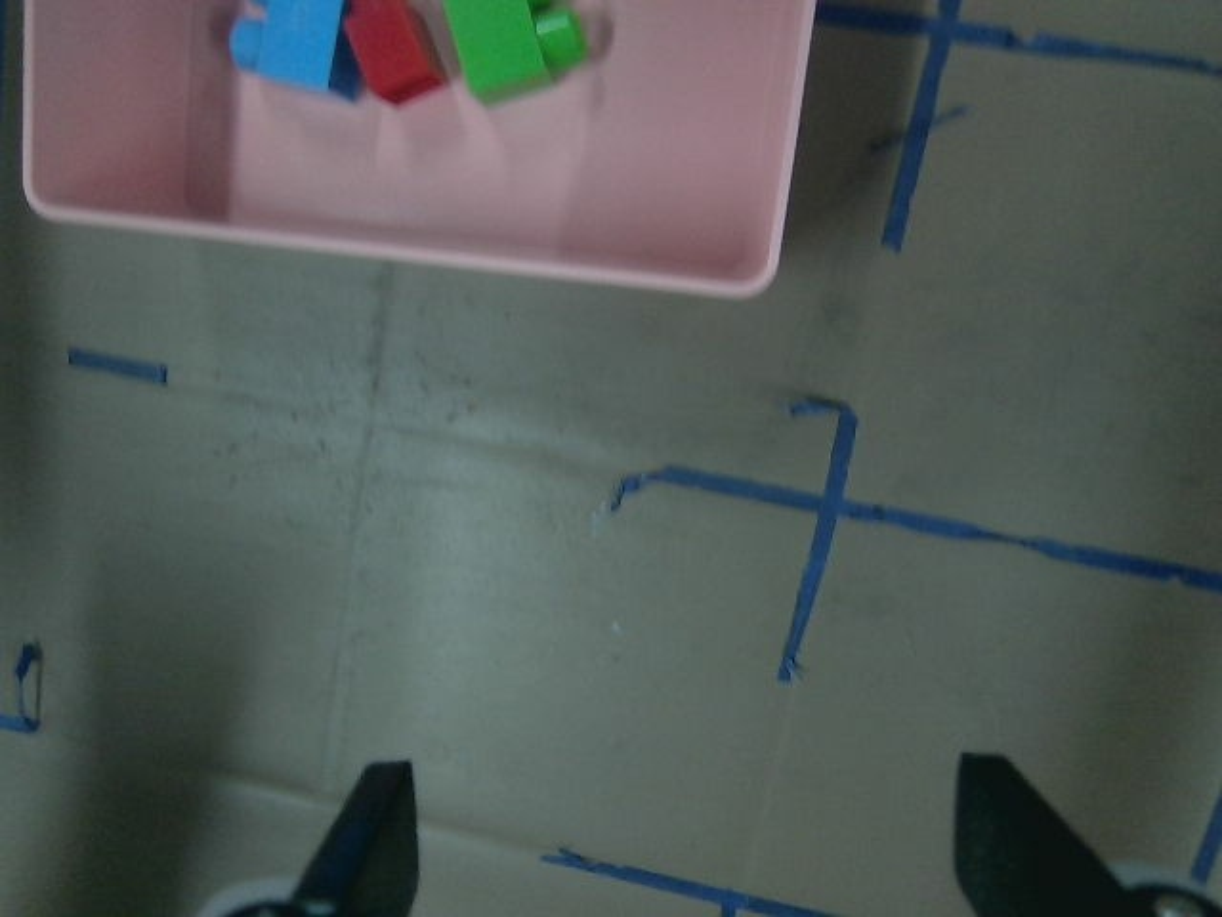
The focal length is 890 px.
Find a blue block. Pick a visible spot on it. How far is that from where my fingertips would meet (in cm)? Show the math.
Where the fingertips would meet: pixel (680, 778), depth ~ 16.0 cm
Blue block: pixel (294, 46), depth ~ 41.9 cm
Ahead = object depth - fingertip depth = 41.9 - 16.0 = 25.9 cm
Right of the fingertips ~ -16.3 cm
Down from the fingertips ~ -25.2 cm
Straight-line distance = sqrt(ahead**2 + right**2 + down**2) = sqrt(25.9**2 + (-16.3)**2 + (-25.2)**2) = 39.6 cm
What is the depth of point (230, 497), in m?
0.503
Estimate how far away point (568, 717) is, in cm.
50.3
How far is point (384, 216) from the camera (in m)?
0.463
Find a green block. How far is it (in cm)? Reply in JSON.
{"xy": [516, 42], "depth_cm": 40.7}
